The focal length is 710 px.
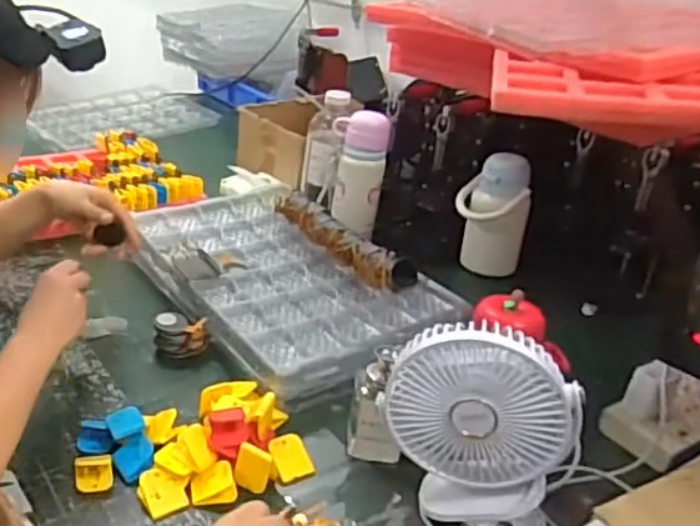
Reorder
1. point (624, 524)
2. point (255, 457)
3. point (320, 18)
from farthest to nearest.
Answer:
point (320, 18)
point (255, 457)
point (624, 524)

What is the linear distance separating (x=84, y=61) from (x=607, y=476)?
667 mm

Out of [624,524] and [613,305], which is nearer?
[624,524]

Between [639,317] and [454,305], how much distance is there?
0.926ft

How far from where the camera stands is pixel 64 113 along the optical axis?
167.7 cm

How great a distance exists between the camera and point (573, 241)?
3.756 feet

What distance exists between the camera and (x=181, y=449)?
680 millimetres

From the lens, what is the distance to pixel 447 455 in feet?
2.25

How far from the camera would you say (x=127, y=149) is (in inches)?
53.86

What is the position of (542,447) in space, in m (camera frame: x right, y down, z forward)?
(0.151, 0.152, 0.643)

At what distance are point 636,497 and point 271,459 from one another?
1.009 feet

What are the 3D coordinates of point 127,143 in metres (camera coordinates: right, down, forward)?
(-0.463, -0.249, 1.406)

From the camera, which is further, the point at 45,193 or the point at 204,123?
the point at 204,123

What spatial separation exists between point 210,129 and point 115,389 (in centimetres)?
108.3

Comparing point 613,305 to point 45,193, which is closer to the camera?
point 45,193

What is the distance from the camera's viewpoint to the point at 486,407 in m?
0.64

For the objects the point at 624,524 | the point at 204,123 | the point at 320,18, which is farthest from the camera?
the point at 320,18

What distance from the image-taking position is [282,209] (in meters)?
1.12

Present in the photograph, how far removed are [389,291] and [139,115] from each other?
1031 millimetres

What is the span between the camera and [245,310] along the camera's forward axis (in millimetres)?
905

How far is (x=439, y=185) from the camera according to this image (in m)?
1.18

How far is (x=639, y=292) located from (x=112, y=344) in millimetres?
740

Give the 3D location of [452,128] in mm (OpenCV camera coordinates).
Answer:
(145, -208, 1140)
